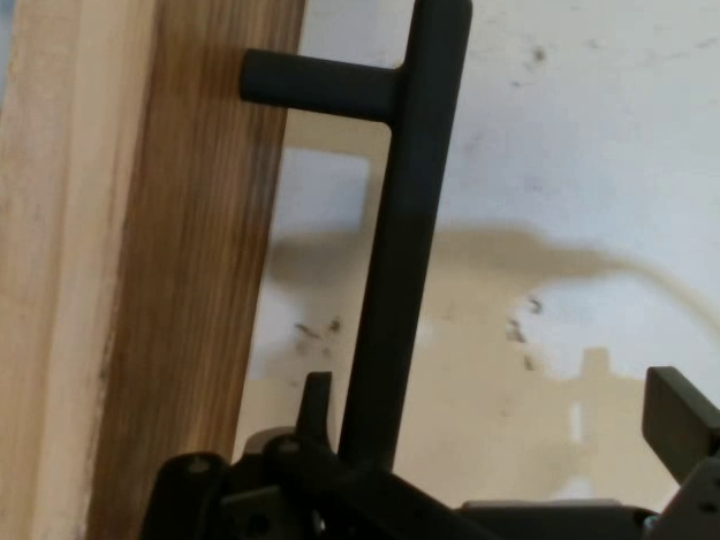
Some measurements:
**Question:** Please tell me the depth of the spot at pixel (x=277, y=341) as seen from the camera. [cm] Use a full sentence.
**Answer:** As far as I can tell, the spot at pixel (x=277, y=341) is 25.2 cm from the camera.

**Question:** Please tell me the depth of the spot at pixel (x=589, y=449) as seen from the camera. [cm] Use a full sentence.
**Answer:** As far as I can tell, the spot at pixel (x=589, y=449) is 23.7 cm from the camera.

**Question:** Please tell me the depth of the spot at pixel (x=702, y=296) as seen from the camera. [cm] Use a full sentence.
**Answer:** As far as I can tell, the spot at pixel (x=702, y=296) is 23.2 cm from the camera.

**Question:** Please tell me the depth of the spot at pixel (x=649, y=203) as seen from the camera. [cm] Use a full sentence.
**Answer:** As far as I can tell, the spot at pixel (x=649, y=203) is 23.4 cm from the camera.

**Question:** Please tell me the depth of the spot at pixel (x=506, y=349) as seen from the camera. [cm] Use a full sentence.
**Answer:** As far as I can tell, the spot at pixel (x=506, y=349) is 24.1 cm from the camera.

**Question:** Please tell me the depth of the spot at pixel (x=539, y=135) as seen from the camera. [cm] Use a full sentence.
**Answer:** As far as I can tell, the spot at pixel (x=539, y=135) is 23.8 cm from the camera.

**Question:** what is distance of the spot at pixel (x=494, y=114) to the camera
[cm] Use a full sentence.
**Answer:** Looking through the camera, the spot at pixel (x=494, y=114) is about 24.0 cm away.

